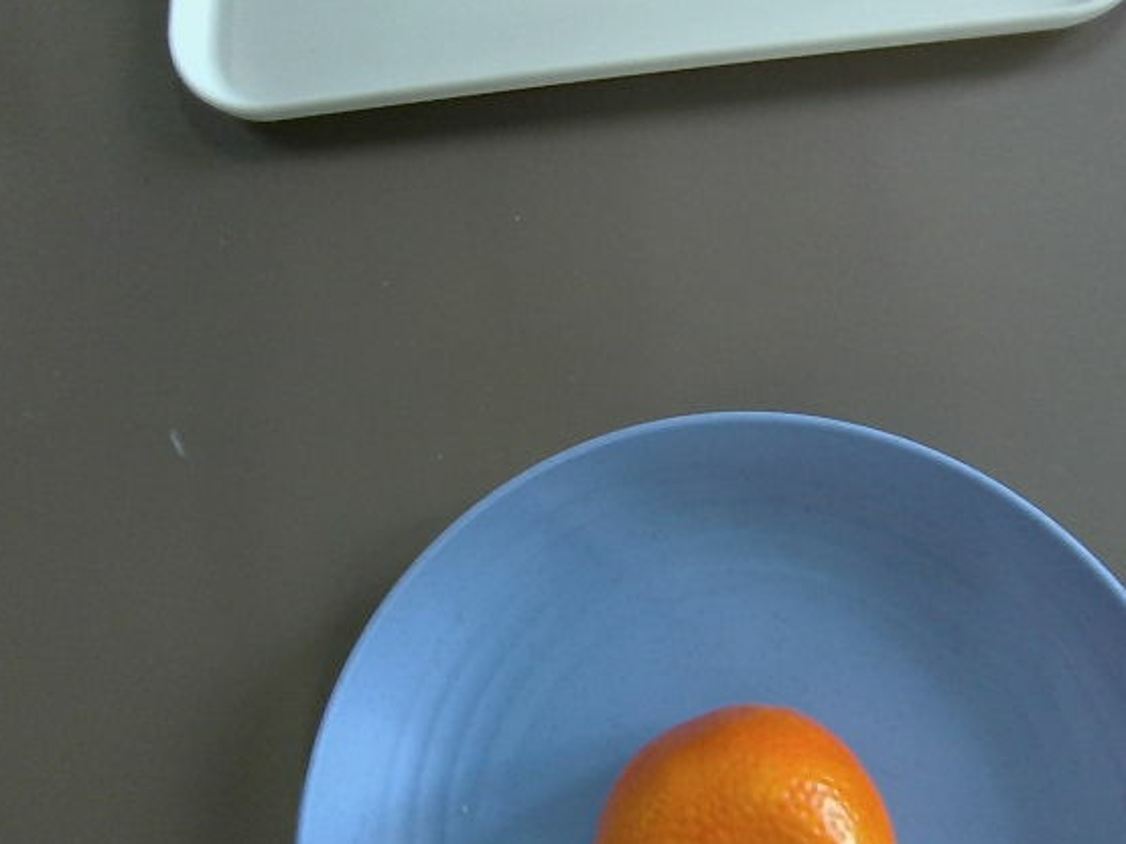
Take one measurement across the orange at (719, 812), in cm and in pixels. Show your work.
True size ≈ 6.6 cm
Endpoints: (603, 812), (885, 812)
Size in the image = 885 − 603 = 282 px
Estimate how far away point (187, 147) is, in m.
0.308
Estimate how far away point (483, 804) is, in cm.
24.7
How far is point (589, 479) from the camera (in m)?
0.241
